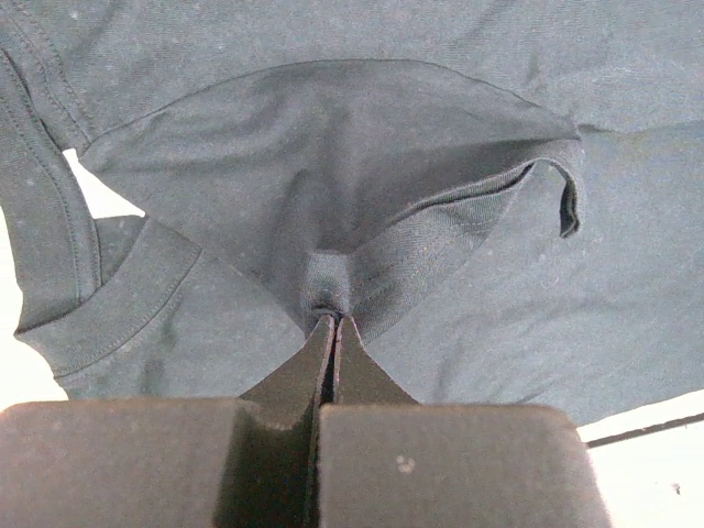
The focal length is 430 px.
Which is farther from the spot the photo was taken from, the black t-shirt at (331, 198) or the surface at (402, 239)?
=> My answer is the black t-shirt at (331, 198).
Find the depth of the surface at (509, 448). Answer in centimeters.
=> The camera is 3.1 centimeters from the surface at (509, 448).
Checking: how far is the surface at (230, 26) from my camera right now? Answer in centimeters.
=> Its depth is about 17.3 centimeters.
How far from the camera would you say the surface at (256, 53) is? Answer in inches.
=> 7.0 inches.
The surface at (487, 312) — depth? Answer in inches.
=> 10.4 inches.
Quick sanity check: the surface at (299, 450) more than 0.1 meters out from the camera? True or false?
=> False.
